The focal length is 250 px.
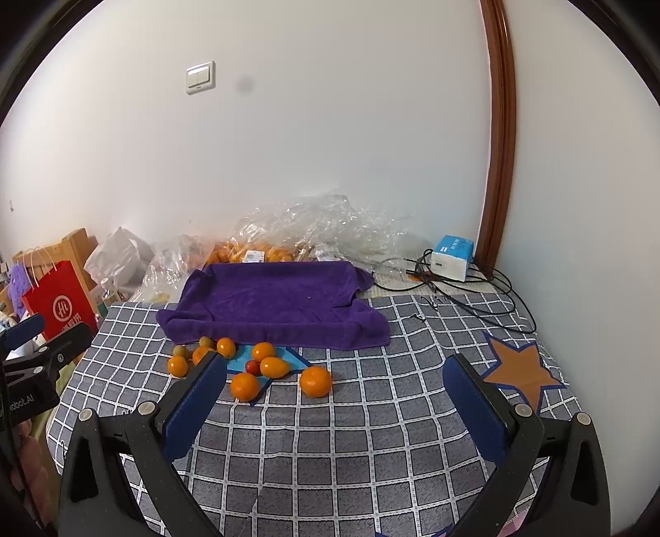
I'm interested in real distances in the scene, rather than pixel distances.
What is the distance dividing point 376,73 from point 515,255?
0.576m

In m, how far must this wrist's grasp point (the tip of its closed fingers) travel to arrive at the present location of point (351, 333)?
0.251

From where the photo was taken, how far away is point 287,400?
303 mm

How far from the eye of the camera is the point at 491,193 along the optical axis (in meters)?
0.575

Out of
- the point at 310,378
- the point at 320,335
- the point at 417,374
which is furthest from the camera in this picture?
the point at 320,335

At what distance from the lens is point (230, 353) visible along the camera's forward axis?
1.161 ft

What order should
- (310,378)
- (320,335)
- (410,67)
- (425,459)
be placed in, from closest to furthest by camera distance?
1. (425,459)
2. (310,378)
3. (320,335)
4. (410,67)

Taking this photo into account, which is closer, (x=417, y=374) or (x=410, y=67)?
(x=417, y=374)

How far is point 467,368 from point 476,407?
0.018 metres

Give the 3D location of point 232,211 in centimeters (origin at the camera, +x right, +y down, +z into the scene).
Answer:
(-28.4, -19.3, 64.6)

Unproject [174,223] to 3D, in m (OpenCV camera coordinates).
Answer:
(-0.495, -0.177, 0.658)

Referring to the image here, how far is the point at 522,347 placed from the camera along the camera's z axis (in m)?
0.352

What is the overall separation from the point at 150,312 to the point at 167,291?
77mm

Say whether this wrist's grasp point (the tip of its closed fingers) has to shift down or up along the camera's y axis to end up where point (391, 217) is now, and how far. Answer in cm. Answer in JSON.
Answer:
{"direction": "up", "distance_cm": 18.2}

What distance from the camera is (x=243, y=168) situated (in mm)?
587

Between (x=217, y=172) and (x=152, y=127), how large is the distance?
28.3 centimetres

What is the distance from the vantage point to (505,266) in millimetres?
592

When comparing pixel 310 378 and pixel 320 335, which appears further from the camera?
pixel 320 335

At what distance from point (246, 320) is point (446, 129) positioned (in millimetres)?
647

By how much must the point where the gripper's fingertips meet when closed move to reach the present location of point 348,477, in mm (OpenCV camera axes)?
(13, 173, 84)

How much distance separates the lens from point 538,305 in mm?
444

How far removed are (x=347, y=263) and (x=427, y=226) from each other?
0.283 metres

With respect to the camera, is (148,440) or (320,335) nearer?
(148,440)

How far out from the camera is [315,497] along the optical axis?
7.61 inches

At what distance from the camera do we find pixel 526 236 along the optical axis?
1.607ft

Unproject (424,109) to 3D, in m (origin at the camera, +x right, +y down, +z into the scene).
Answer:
(0.224, -0.429, 0.503)

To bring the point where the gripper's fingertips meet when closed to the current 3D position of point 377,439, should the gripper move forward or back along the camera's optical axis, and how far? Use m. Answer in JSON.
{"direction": "forward", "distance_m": 0.122}
